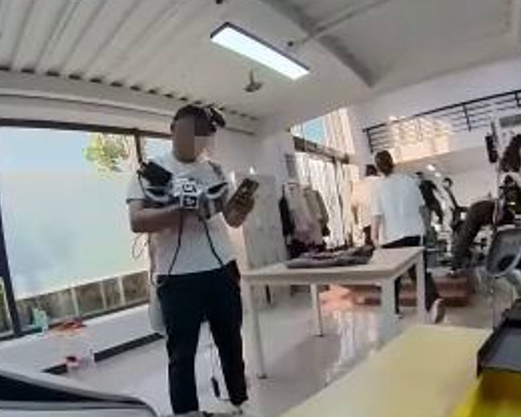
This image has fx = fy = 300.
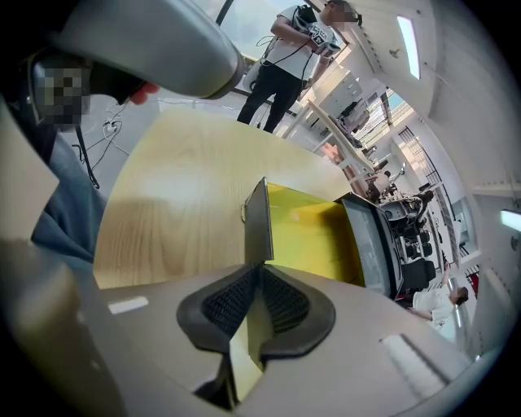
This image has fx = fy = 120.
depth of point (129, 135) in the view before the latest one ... 860 centimetres.
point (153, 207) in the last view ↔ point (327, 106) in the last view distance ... 950 centimetres.
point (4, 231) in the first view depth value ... 560 centimetres.
